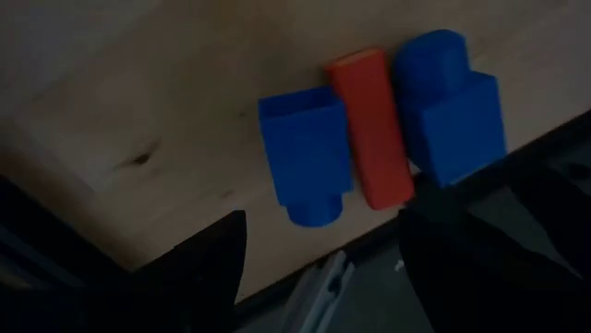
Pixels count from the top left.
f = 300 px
- Give the lateral move that would center the gripper on the blocks near (375, 129). (in centimetres) Leave out the unit. Use signs: + is right.
= 2.5
- Along the approach direction, how far is the blocks near (375, 129) past the fingertips? (in centimetres) Leave out the unit.
= 3.6
